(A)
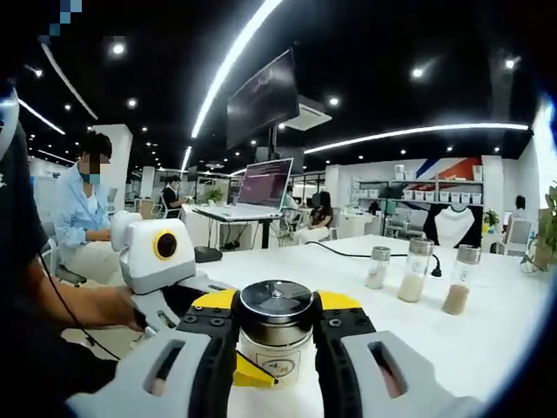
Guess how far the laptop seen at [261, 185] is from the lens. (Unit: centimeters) 85.9 cm
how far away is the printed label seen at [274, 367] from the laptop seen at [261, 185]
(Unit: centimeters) 80.6 cm
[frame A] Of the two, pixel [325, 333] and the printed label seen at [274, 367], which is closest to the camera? pixel [325, 333]
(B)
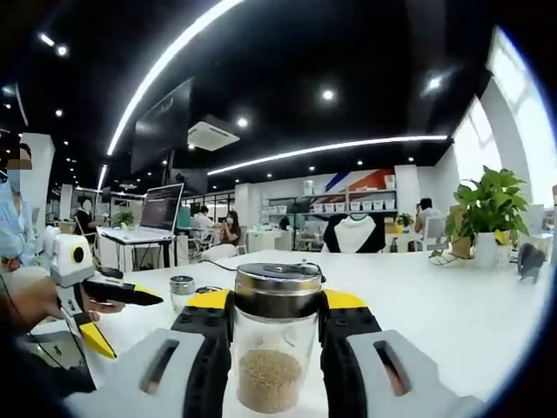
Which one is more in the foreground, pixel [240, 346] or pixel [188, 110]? pixel [240, 346]
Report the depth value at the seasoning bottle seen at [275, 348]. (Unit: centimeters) 8.2 cm
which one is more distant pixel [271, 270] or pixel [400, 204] pixel [400, 204]
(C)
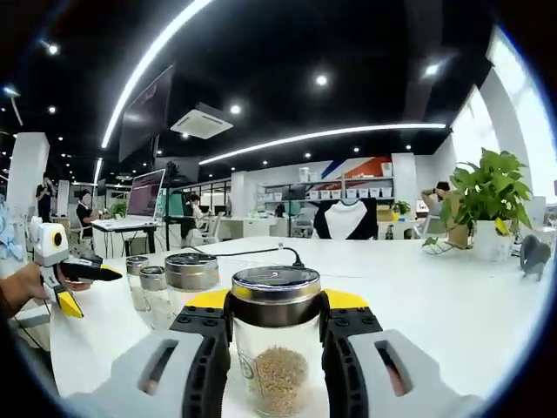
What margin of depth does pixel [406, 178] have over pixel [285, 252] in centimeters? 283.9 cm
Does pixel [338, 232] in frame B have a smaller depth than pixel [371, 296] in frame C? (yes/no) no
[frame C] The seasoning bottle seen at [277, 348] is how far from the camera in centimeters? 7.9 cm
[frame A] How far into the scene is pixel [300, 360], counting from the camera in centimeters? 9.3 cm
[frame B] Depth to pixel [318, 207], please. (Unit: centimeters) 463.0 cm
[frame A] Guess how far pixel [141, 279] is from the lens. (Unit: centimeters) 11.1 cm
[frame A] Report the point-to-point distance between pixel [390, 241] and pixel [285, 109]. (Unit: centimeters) 85.4 cm
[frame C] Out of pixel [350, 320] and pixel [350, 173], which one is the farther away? pixel [350, 173]
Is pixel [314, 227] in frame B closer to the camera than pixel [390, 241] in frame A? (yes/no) no
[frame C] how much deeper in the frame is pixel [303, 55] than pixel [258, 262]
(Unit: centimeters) 104.6 cm
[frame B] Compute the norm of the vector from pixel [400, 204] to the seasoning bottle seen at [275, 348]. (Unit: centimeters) 460.1 cm
